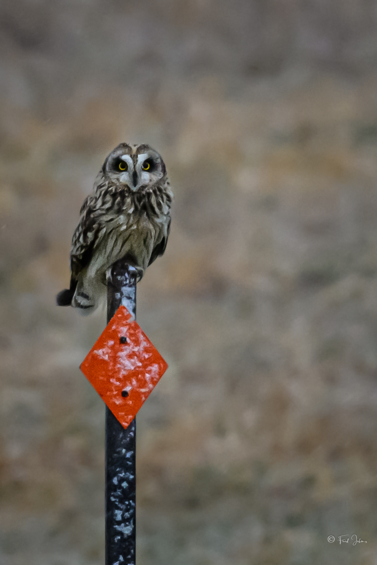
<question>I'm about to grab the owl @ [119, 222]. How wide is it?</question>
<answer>0.17 meters</answer>
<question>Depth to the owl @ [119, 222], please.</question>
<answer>1.36 meters</answer>
